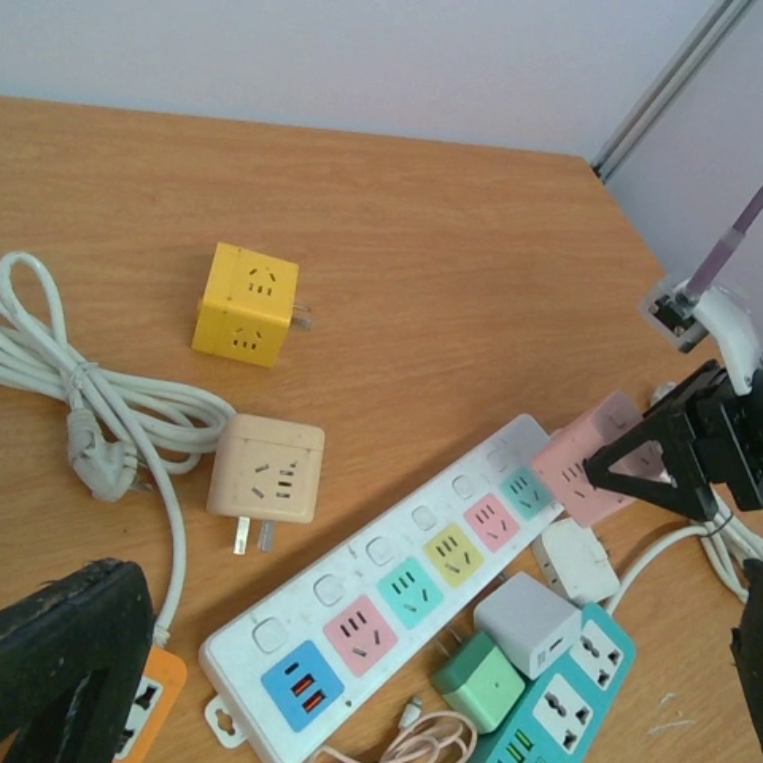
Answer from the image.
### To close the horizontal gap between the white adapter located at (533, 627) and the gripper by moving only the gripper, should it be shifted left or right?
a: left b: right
b

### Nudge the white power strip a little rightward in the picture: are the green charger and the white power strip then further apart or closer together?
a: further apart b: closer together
b

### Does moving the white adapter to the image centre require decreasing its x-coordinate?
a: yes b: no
a

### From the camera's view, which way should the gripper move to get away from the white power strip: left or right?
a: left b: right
b

